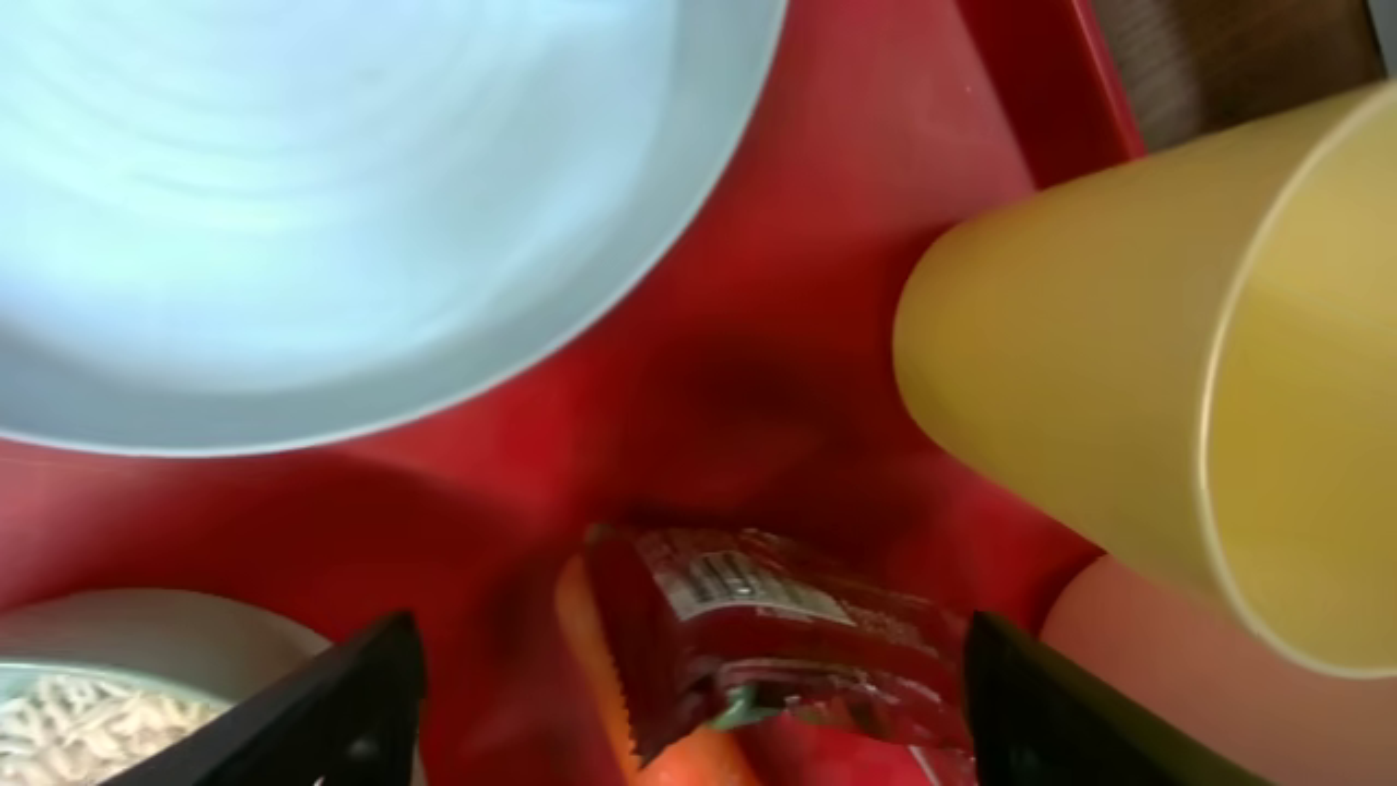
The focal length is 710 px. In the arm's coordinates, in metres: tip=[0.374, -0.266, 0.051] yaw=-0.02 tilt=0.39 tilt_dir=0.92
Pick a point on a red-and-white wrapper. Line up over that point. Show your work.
Red-and-white wrapper: at (765, 623)
Where the gripper would land: (689, 640)
Error right in the image ≈ 0.012 m
Error up in the image ≈ 0.000 m
Image right, in the arm's axes = (cos(yaw), sin(yaw)) = (cos(-0.02), sin(-0.02)) = (1.000, -0.020)
Image up, in the arm's axes = (-sin(yaw), cos(yaw)) = (0.020, 1.000)
Move = error right × image right + error up × image up = 0.012 × (1.000, -0.020) + 0.000 × (0.020, 1.000) = (0.012, 0.000) m
New position = tip + move = (0.374, -0.266) + (0.012, 0.000) = (0.386, -0.266) m
Distance to move = √(0.012² + 0.000²) = 0.012 m
Lined up already (within 0.02 m)? 0.012 < 0.02, so yes
